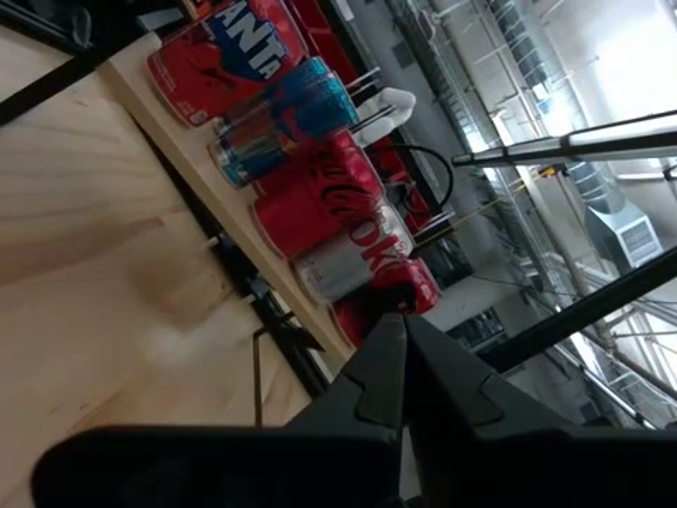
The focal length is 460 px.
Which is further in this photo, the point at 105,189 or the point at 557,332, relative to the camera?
the point at 557,332

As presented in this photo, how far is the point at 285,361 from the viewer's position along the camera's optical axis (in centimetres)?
74.7

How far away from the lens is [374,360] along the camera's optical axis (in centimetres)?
7.8

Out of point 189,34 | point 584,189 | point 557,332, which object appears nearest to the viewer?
point 189,34

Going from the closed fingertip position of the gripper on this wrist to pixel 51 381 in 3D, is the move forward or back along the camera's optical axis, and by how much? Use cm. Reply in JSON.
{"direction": "forward", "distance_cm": 21.5}

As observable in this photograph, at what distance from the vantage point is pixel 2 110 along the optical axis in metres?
0.320

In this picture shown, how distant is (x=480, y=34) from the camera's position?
116.91 inches

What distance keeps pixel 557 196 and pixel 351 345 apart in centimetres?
300.8

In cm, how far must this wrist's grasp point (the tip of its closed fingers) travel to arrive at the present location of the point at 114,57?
31.9

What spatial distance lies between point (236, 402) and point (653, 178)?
2708 mm

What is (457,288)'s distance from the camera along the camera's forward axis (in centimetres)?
340.2

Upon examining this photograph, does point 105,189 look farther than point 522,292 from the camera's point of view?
No

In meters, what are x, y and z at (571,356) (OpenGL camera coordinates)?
(1.759, -0.770, -3.325)

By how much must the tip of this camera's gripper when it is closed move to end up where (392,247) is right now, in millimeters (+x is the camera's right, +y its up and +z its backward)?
(40, 27, -356)

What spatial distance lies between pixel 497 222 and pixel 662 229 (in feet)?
3.579

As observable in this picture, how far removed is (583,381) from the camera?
3307mm

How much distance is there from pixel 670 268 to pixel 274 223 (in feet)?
1.764

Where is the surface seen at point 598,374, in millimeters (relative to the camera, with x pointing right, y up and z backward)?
(1941, -899, -3275)

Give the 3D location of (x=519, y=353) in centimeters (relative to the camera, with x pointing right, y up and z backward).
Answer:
(27.8, -15.2, -68.2)

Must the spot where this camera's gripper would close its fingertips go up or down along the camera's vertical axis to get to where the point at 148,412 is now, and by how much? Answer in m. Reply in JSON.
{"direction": "down", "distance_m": 0.115}

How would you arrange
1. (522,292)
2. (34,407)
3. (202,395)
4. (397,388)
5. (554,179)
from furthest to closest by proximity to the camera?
1. (522,292)
2. (554,179)
3. (202,395)
4. (34,407)
5. (397,388)

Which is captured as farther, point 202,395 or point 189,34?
point 202,395

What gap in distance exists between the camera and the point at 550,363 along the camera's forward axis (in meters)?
3.357

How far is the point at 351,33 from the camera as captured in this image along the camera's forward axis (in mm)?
3552

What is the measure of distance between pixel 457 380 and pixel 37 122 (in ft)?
1.792

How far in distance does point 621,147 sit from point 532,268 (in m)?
1.686

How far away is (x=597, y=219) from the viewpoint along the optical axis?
8.768 feet
